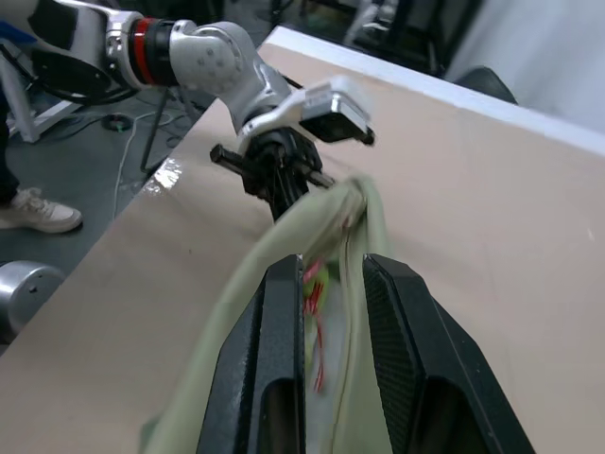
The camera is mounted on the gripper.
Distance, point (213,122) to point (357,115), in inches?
It comes to 9.8 in.

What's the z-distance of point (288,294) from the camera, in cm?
Its depth is about 7.6 cm.

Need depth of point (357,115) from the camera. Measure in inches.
It's 11.1 in away.

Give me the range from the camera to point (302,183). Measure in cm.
I'd say 30.6 cm.

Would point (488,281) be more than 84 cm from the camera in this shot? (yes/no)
no

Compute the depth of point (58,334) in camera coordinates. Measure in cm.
Roughly 25.5 cm.

